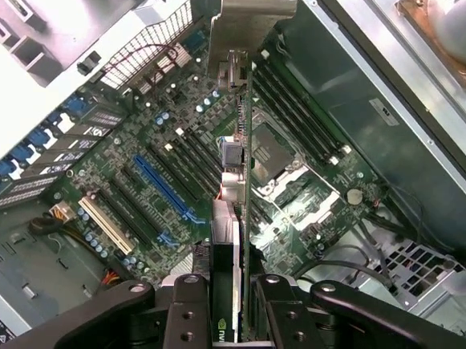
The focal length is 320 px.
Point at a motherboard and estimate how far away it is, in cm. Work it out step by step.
Position in the image: (142, 192)
Endpoints: (110, 258), (311, 97)
Size in pixels = √((311 - 110)² + (258 - 97)²) = 258 px
True size ≈ 31.4 cm
Depth = focal length · true size / size in pixels = 320 · 31.4 / 258 = 38.9 cm
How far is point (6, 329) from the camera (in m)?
0.244
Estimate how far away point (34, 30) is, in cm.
38.9
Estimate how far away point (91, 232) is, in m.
0.386
